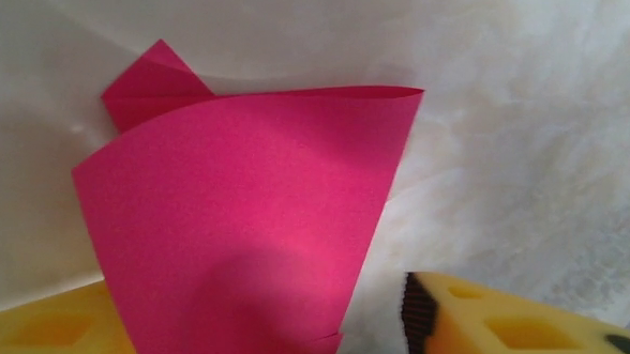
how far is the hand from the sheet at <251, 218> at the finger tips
approximately 18 millimetres
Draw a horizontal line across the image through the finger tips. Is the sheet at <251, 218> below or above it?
above
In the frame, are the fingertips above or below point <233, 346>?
above
